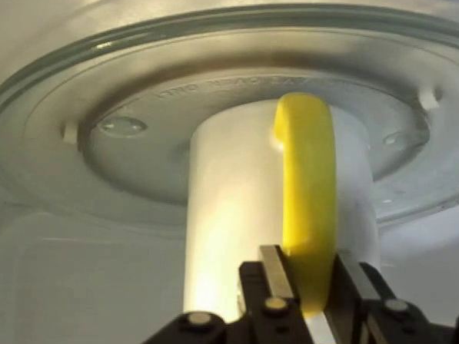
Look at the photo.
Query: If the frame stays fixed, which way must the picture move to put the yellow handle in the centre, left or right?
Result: left
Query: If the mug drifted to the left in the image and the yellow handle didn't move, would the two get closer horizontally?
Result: no
